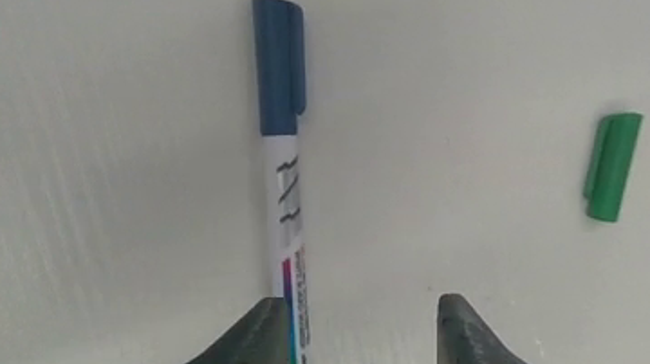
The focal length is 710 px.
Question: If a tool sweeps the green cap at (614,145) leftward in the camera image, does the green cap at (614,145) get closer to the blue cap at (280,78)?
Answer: yes

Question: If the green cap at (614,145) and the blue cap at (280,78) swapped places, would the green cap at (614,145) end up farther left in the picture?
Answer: yes

